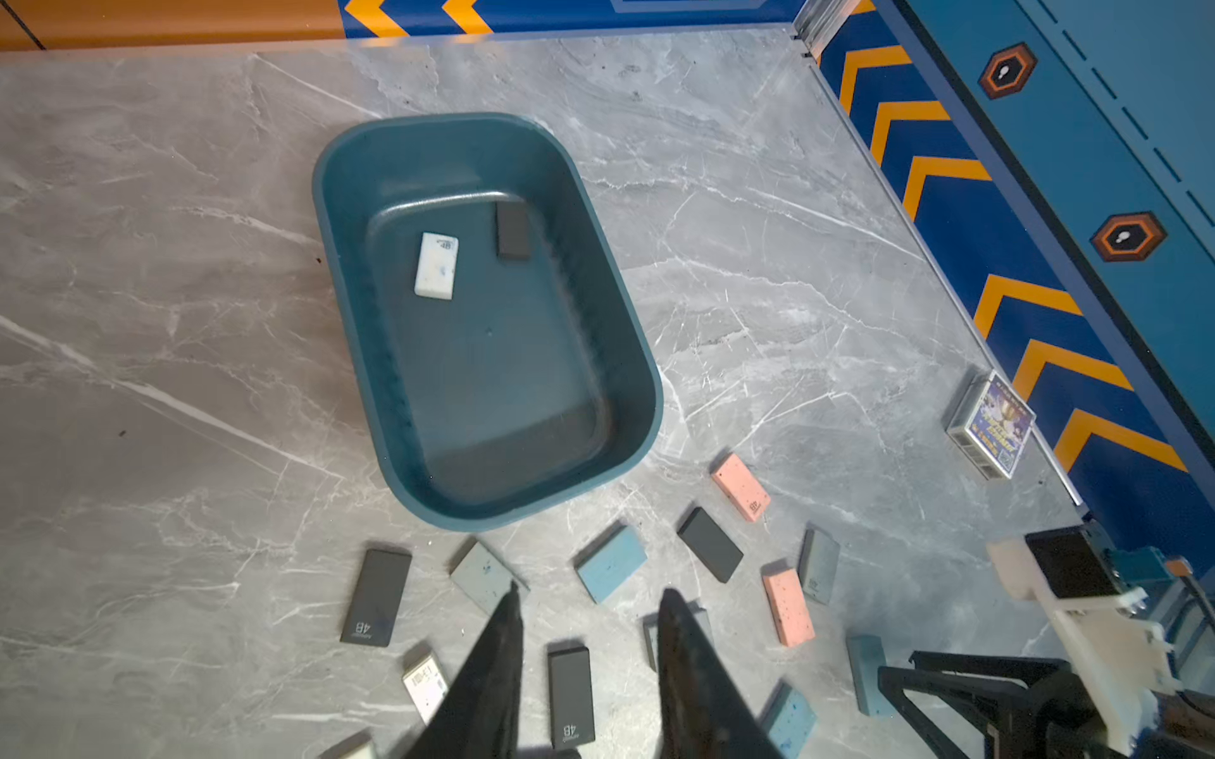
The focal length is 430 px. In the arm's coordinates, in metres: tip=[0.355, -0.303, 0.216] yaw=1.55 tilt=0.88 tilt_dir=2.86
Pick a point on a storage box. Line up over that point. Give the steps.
Storage box: pixel (638, 394)
Where the gripper would land: (505, 574)
Gap right in the image ≈ 0.074 m
Gap up in the image ≈ 0.102 m
Image right, in the arm's axes = (cos(yaw), sin(yaw)) = (cos(1.55), sin(1.55)) = (0.021, 1.000)
Image up, in the arm's axes = (-sin(yaw), cos(yaw)) = (-1.000, 0.021)
Move = gap right · image right + gap up · image up = 0.074 · (0.021, 1.000) + 0.102 · (-1.000, 0.021) = (-0.100, 0.076) m
Target = tip + move = (0.355, -0.303) + (-0.100, 0.076) = (0.255, -0.227) m
Length of the move = √((-0.100)² + 0.076²) = 0.126 m
Lined up to begin with (within 0.02 m)? 0.126 ≥ 0.02, so no
